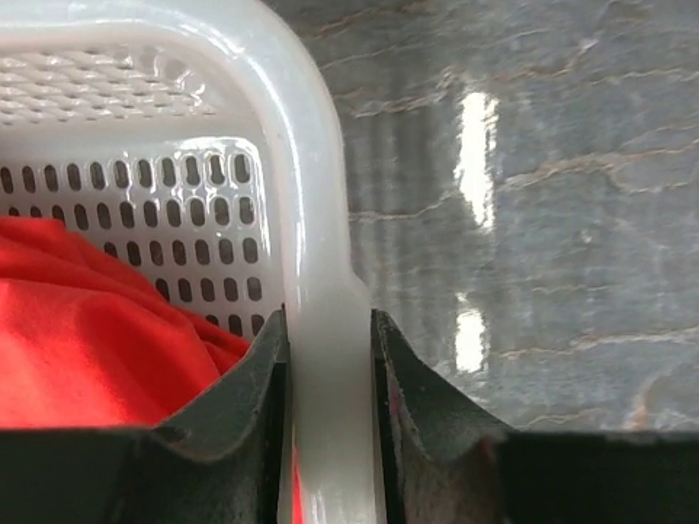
**Question:** Please identify which of point [225, 202] and point [237, 21] is nearest the camera.
**Answer:** point [237, 21]

**Question:** What is the depth value of point [423, 145] (cm)?
**Answer:** 20.4 cm

**Question:** I need the actual distance from point [423, 145] to point [73, 16], not the on-screen one. In cm, please.
**Answer:** 12.8 cm

**Question:** what is distance of point [372, 411] to the camera
In cm, please.
**Answer:** 12.0 cm

**Question:** For the log: distance between point [109, 89] and point [237, 21] (cm)?
**Answer:** 7.5 cm

**Question:** Find the real distance, not the image one, between point [225, 202] and point [205, 100]. In cm, please.
**Answer:** 4.4 cm

